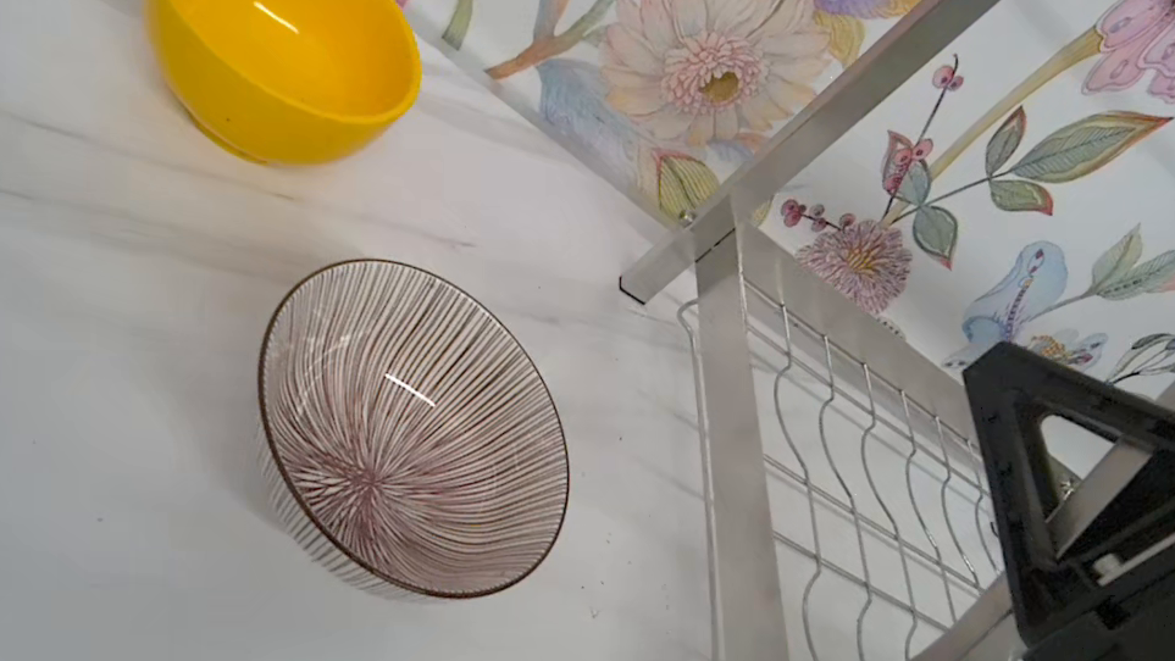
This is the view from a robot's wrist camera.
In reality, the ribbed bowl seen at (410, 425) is 10.3 cm wide.
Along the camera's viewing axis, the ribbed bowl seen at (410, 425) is 31.4 cm out.
